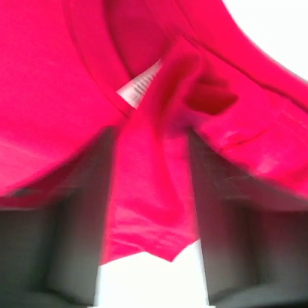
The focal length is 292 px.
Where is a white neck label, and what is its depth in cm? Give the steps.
Location: (139, 86)
Edge pixels: (126, 101), (162, 64)
Size in pixels = sqrt((162 - 126)**2 + (101 - 64)**2) = 52 px
Real size ~ 3.2 cm
Distance from the camera = focal length * real size / size in pixels = 292 * 3.2 / 52 = 18.0 cm
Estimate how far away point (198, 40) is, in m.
0.163
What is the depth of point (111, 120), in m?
0.188
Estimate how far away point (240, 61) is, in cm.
16.8
